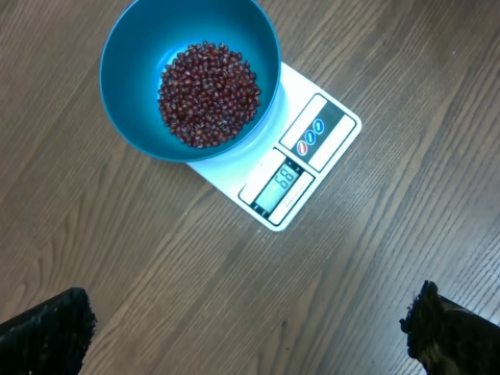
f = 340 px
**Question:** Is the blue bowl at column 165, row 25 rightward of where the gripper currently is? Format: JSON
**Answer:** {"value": false}

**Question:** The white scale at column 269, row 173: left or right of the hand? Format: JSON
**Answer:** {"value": "right"}

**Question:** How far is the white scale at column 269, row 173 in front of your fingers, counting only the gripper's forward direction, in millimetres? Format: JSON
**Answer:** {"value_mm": 263}

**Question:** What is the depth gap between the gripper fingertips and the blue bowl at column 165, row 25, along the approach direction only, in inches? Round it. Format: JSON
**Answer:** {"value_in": 12}

